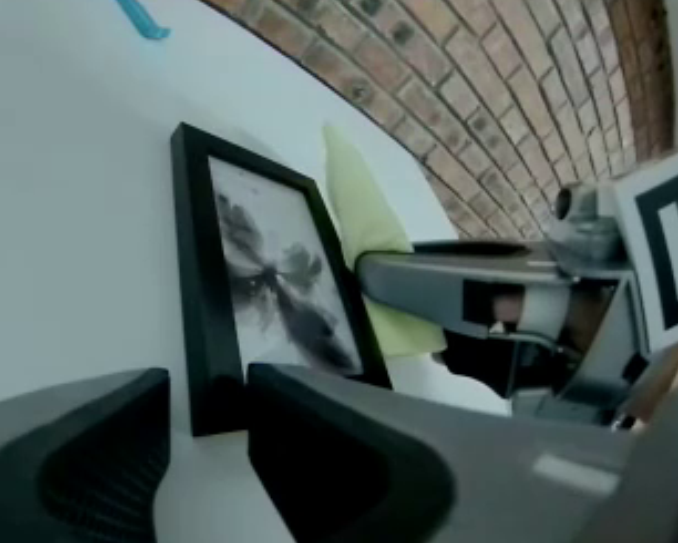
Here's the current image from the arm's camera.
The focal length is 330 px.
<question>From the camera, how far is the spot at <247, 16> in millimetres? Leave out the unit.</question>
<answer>388</answer>
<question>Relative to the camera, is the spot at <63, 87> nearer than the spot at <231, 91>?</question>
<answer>Yes</answer>
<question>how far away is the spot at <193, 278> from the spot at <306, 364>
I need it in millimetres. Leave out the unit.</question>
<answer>64</answer>
